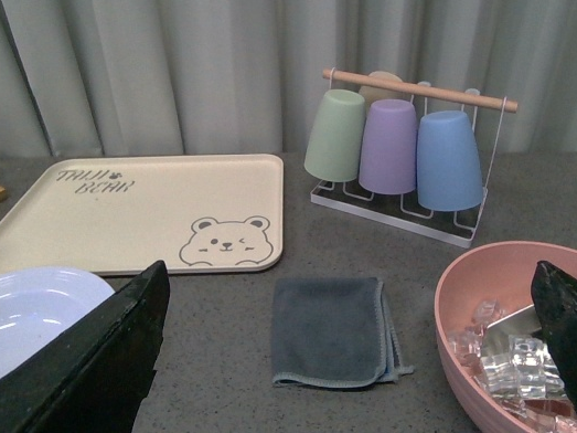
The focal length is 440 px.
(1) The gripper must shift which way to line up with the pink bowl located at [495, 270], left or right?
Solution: right
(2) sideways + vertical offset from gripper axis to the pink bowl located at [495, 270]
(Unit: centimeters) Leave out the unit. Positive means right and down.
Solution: [17.4, 22.1]
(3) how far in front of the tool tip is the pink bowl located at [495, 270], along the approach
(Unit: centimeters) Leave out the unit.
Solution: 24.2
